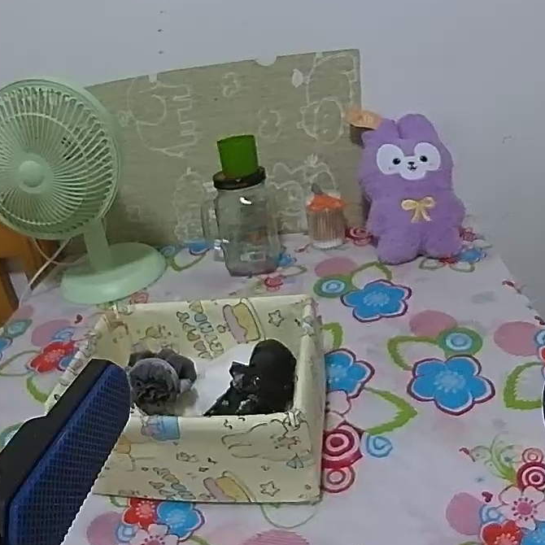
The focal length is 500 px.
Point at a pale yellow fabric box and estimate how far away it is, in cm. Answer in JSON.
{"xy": [225, 459], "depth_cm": 30.7}
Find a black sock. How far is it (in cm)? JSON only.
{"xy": [262, 374], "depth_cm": 35.7}
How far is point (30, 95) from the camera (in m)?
0.502
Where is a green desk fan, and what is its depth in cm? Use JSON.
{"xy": [50, 177], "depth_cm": 53.2}
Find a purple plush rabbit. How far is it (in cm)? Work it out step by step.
Location: (412, 190)
Endpoints: (364, 196), (453, 183)
Span in the image = sqrt((453 - 364)**2 + (196 - 183)**2) = 90 px
Physical span ~ 12.6 cm
Depth = focal length * physical span / span in the image = 500 * 12.6 / 90 = 70.0 cm
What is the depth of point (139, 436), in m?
0.296
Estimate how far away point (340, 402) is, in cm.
43.6
